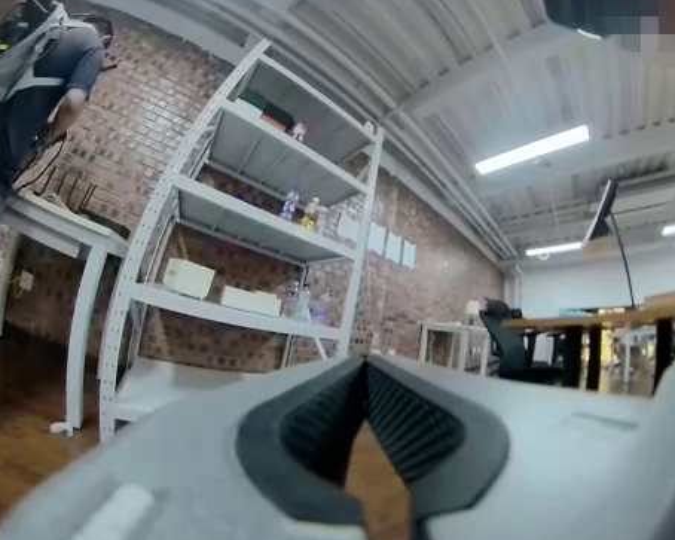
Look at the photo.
Find the real distance, not the image one, between the white metal shelving rack near column 241, row 210 and point column 260, row 264. Give it in metres. approximately 0.71 metres
The white metal shelving rack near column 241, row 210 is how far from the camera, in metres? approximately 0.85 metres
How far is it from point column 373, row 347 over to point column 174, row 214, in metres? approximately 1.92 metres
